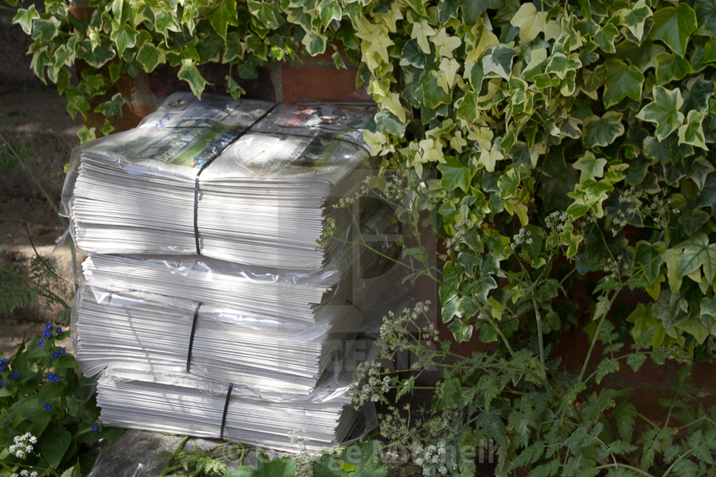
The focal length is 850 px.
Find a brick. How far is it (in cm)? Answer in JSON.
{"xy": [215, 78], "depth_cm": 138.3}
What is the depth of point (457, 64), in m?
1.089
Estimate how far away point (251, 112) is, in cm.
133.6
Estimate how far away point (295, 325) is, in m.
1.214
